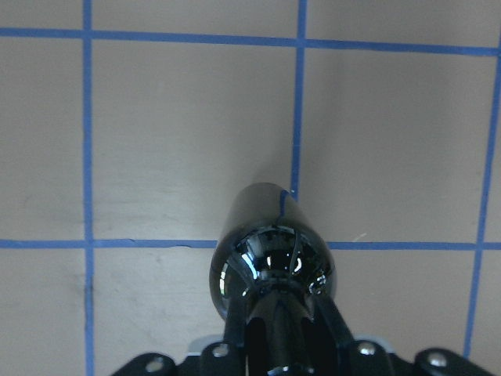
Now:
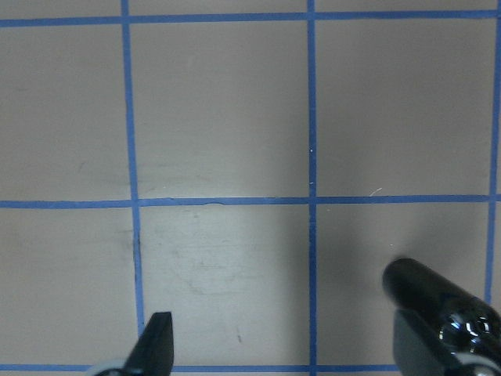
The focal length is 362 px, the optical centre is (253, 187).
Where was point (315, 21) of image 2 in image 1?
[305, 49]
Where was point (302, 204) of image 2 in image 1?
hidden
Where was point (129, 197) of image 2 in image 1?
[82, 237]
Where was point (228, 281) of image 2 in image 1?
[194, 332]
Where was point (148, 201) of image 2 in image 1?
[104, 242]
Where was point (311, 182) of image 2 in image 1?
hidden
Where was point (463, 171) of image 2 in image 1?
[450, 219]
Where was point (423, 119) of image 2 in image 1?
[413, 162]
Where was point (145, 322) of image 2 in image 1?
[94, 374]
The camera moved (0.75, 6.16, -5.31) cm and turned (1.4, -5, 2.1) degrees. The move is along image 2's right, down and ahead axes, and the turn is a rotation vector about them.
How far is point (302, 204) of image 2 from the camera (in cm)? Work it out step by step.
Same point in image 1: hidden, so can't triangulate
Depth by eye ≈ 49.0 cm
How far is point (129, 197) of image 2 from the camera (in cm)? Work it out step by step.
Same point in image 1: (82, 237)
Lens distortion: small
With the camera's turn undone = (82, 237) rotated by (-1.4, 5, -2.1) degrees = (121, 250)
Parallax in y = 250 - 197 = 53 px
Pixels from centre = 250 - 187 = 63 px
Depth = (focal length * move down - pixels from centre * move ahead) / parallax = (362 * 6.16 - 63 * (-5.31)) / 53 = (2229.92 - (-334.53)) / 53 = 2564.45 / 53 = 48.4 cm
